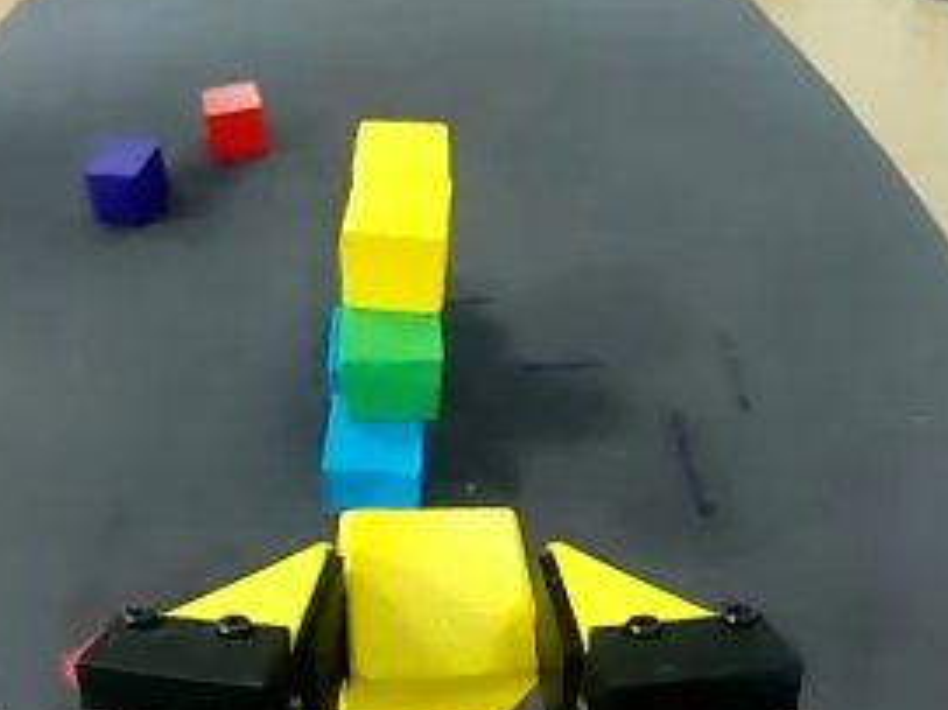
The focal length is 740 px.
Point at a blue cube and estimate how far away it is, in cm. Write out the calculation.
Location: (369, 459)
Edges: (323, 456), (421, 456)
Size in pixels = 421 - 323 = 98 px
Actual size: about 3.0 cm
Depth = focal length * actual size / size in pixels = 740 * 3.0 / 98 = 22.7 cm
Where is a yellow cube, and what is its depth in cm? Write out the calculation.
Location: (393, 222)
Edges: (395, 180), (395, 309)
Size in pixels = 309 - 180 = 129 px
Actual size: about 3.9 cm
Depth = focal length * actual size / size in pixels = 740 * 3.9 / 129 = 22.4 cm
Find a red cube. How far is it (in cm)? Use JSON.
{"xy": [239, 103], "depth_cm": 36.9}
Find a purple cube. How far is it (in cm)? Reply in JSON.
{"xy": [131, 187], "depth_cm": 32.2}
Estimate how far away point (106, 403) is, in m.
0.261
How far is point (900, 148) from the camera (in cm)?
196.0
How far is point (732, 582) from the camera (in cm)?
22.5
